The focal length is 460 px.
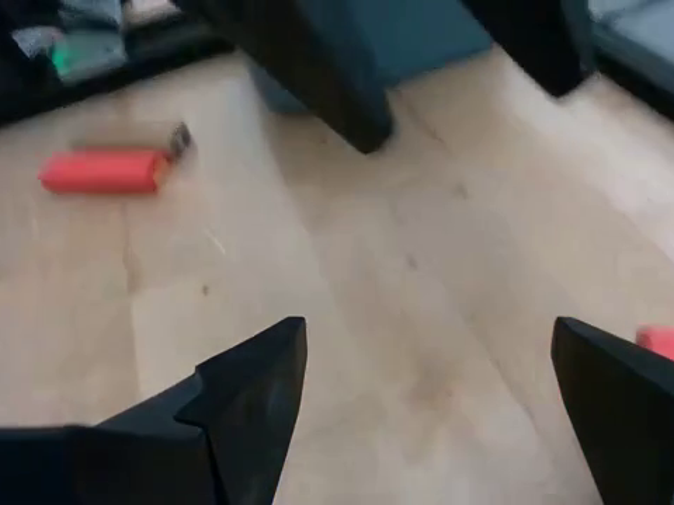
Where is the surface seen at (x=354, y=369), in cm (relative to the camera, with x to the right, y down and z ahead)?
(0.8, 4.8, 18.7)

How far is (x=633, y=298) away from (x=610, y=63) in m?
0.167

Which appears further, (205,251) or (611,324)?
(205,251)

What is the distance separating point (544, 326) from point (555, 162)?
0.333ft

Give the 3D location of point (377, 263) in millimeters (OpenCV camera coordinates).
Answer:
(20, 5, 218)

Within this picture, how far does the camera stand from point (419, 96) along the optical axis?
29.5 centimetres

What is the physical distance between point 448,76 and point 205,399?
0.289 m

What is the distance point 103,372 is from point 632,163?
0.914ft

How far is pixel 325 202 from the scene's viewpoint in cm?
25.1

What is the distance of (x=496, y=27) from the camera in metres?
0.116

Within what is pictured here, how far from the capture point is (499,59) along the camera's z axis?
0.995 ft

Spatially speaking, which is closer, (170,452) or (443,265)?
(170,452)

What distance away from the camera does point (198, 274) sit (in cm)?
23.7

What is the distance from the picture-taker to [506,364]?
175 millimetres

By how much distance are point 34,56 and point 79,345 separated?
0.843 feet

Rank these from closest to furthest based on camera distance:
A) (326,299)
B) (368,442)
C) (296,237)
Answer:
(368,442) → (326,299) → (296,237)

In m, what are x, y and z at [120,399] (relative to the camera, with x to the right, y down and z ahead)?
(-0.092, 0.063, 0.203)

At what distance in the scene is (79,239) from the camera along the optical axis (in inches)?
10.73

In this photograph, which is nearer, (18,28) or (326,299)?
(326,299)

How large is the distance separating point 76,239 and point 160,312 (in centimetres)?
8.6

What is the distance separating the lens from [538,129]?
0.829 feet

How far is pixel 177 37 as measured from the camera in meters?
0.371

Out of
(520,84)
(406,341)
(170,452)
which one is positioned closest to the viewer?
(170,452)
